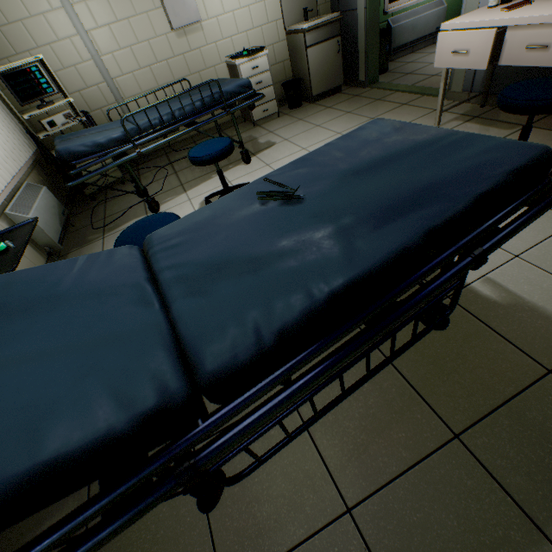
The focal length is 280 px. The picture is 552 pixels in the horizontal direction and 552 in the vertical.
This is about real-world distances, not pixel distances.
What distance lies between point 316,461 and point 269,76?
186 inches

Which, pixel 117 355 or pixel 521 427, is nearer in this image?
pixel 117 355

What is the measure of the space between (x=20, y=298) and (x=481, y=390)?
1.70m

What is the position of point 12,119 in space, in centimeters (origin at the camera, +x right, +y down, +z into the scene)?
(-304, -181, 319)

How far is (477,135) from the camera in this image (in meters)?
0.99

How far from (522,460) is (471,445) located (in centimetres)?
15

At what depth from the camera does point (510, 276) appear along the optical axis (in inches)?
59.2

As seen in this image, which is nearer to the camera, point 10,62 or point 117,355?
point 117,355

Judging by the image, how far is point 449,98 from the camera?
10.8 ft

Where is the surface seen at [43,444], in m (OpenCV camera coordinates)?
(-0.41, 0.30, 0.49)

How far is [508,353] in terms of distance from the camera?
1.24 meters

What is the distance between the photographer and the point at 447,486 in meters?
0.99

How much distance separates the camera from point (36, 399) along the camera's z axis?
1.82 ft

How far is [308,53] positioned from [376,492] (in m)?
5.07

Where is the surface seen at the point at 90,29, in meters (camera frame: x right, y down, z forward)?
(-2.29, -3.05, 3.42)

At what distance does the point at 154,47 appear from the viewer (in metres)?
3.75

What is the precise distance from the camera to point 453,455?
1041 millimetres

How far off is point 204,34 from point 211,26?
0.15 metres

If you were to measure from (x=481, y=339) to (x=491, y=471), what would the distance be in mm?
552

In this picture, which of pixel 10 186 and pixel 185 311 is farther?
pixel 10 186

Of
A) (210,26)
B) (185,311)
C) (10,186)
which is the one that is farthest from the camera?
(210,26)

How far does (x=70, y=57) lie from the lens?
11.4 feet

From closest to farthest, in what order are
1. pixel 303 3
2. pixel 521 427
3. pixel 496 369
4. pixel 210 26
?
pixel 521 427 < pixel 496 369 < pixel 210 26 < pixel 303 3
